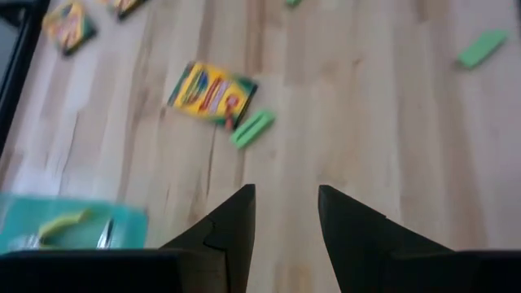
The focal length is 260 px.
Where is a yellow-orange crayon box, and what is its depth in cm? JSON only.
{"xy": [212, 94], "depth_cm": 35.1}
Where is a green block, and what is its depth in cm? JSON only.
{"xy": [476, 53], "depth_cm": 29.4}
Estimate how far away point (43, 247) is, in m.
0.345
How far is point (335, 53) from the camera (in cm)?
34.0
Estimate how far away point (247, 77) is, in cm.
35.9
